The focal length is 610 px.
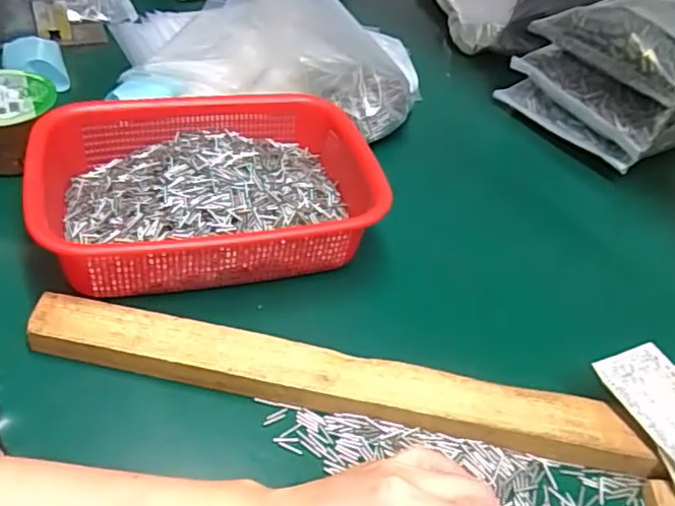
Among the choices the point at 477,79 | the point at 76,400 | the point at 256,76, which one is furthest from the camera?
the point at 477,79

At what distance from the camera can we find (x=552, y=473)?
1.392 ft

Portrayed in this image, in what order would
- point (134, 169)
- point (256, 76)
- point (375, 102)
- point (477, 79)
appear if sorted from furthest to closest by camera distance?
1. point (477, 79)
2. point (256, 76)
3. point (375, 102)
4. point (134, 169)

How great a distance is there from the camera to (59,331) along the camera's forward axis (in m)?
0.420

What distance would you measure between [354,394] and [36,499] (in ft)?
0.682

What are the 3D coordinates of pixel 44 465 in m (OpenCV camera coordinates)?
(-0.164, 0.119, 0.326)

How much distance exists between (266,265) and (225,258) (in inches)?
1.52

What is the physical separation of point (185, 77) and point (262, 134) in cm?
15.2

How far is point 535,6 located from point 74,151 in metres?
0.665

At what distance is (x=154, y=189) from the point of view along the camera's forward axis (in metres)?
0.521

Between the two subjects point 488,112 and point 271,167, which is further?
point 488,112

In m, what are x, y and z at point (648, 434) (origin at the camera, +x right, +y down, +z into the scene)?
(0.204, 0.120, 0.422)

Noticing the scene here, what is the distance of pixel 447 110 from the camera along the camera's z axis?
0.785 meters

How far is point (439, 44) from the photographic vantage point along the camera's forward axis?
3.209 ft

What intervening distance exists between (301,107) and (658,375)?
0.387 m

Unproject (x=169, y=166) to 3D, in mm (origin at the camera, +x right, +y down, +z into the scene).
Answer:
(-152, -78, 536)

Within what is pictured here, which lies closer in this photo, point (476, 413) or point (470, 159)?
point (476, 413)

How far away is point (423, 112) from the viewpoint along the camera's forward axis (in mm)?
763

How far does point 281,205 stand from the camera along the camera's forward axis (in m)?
0.526

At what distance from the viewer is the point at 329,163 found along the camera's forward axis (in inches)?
25.24

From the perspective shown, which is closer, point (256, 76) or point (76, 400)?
point (76, 400)

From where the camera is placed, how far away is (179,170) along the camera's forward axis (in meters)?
0.523

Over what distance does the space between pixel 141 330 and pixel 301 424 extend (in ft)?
0.439
